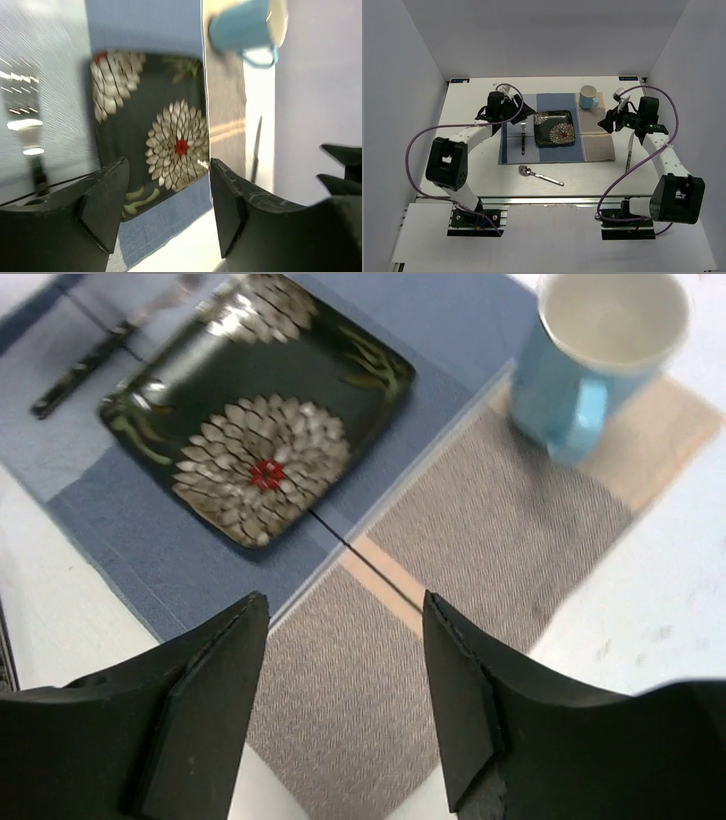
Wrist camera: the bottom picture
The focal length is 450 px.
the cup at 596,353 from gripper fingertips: 22 centimeters.
